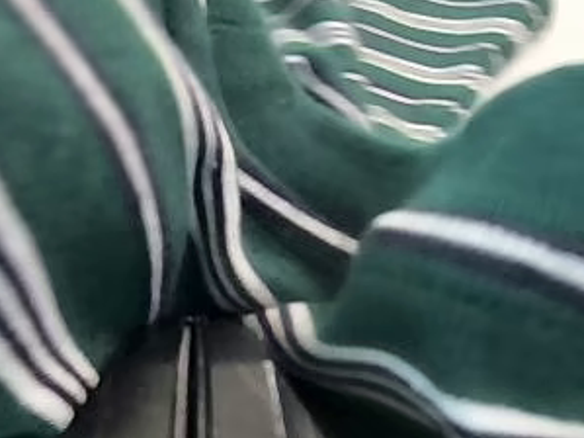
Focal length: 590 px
The surface at [418, 352] sits 7.4cm from the camera.
The surface at [270, 173] is more remote from the camera than the surface at [424, 202] by 3.3cm.
In this image, the depth of the surface at [555, 284] is roughly 7.1cm.
The camera sees the surface at [487, 360] at a depth of 7.2cm.
The estimated distance from the surface at [487, 360] to the surface at [418, 352] is 0.7cm.
